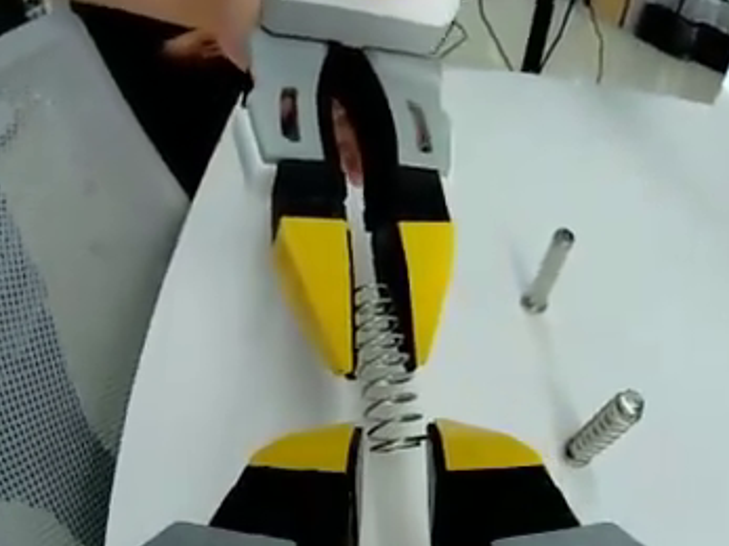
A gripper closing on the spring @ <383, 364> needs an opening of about 15 mm.
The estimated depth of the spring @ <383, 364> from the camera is 125 mm.
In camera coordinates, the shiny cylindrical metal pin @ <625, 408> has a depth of 149 mm.
